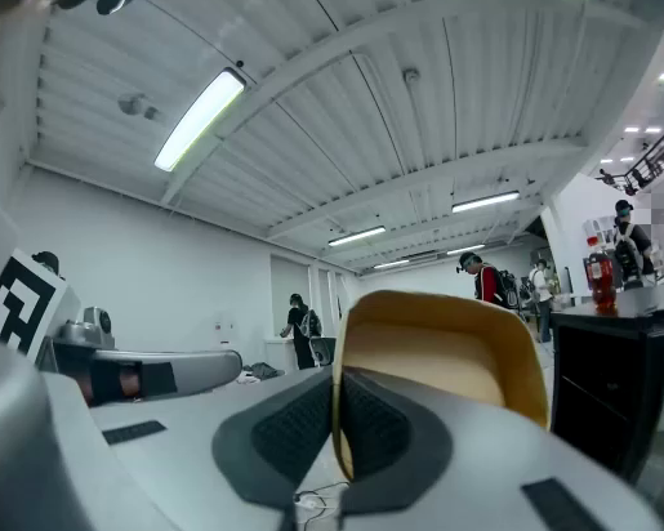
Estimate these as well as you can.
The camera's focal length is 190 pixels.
Operator: I need the actual distance from the point at (285, 142) to the point at (221, 182), not the on-screen one.
[A] 6.08 m
[B] 1.90 m
[C] 1.07 m
[D] 3.40 m
Robot: C
Operator: how far behind the point at (285, 142), depth-wise, is the point at (235, 279)?
[A] 1.36 m
[B] 2.91 m
Robot: A
Operator: From where this photo was taken, how far away is the point at (382, 277)?
[A] 8.41 m
[B] 5.77 m
Robot: B
Operator: I want to know how far the point at (221, 182) is from the camera.
[A] 1.46 m
[B] 5.55 m
[C] 3.55 m
[D] 2.27 m
Robot: D
Operator: Find the distance between the point at (460, 132) and the camera.
[A] 1.75 m
[B] 0.41 m
[C] 0.67 m
[D] 1.08 m
Robot: A
